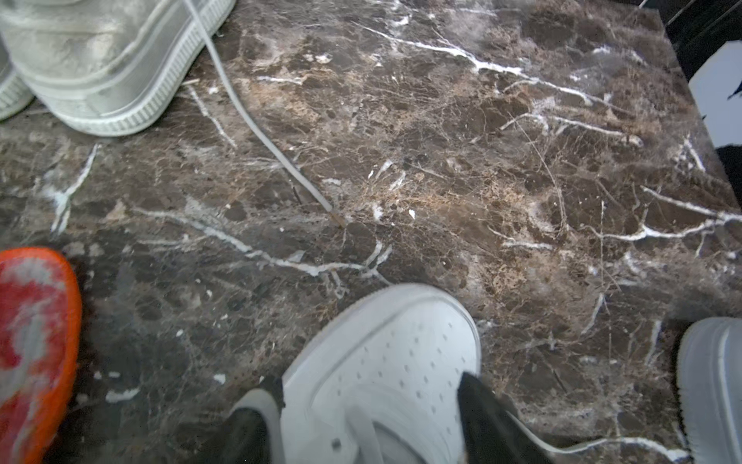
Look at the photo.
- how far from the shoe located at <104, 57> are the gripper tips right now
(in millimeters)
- 252 millimeters.
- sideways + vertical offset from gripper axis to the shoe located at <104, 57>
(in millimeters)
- 177 millimeters to the left; 112 millimeters up.
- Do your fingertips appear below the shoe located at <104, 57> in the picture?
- Yes.
